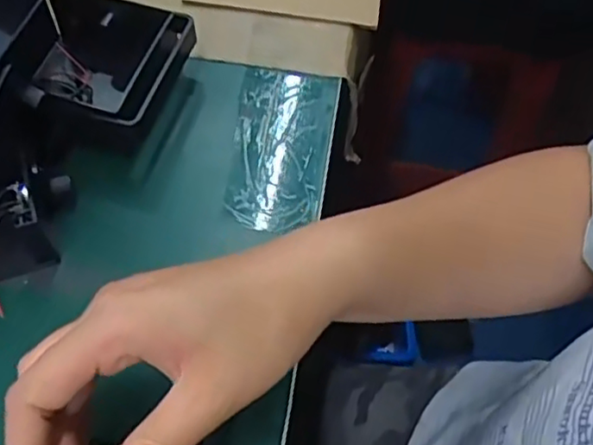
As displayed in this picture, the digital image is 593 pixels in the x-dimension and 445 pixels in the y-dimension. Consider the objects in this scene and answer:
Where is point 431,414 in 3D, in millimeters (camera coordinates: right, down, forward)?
(96, 137, 444)

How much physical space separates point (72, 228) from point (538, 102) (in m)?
0.96

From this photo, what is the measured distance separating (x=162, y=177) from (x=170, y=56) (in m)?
0.08

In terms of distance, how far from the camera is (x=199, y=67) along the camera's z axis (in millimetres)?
409

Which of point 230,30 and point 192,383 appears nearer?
point 192,383

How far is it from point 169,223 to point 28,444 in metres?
0.17

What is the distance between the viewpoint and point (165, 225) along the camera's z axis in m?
0.35

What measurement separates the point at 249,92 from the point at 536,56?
0.69 metres

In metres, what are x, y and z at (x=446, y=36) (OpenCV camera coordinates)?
(0.218, -0.269, 0.904)

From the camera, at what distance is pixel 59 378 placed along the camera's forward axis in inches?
8.09

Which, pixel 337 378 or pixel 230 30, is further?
pixel 337 378

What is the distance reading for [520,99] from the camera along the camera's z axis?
43.52 inches

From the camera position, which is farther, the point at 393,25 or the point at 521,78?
the point at 521,78

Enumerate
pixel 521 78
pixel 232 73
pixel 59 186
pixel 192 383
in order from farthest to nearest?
pixel 521 78 > pixel 232 73 > pixel 59 186 > pixel 192 383

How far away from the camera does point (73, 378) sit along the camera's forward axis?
207 millimetres

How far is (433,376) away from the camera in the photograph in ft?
1.52

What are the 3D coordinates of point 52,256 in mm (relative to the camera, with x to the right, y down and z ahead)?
(-129, 18, 327)

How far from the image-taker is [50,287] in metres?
0.32

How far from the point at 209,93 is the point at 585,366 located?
10.45 inches

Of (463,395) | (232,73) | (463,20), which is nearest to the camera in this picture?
(232,73)

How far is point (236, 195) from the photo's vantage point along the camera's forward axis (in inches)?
14.03

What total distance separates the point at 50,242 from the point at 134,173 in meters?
0.07

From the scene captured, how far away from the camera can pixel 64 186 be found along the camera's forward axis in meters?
0.34
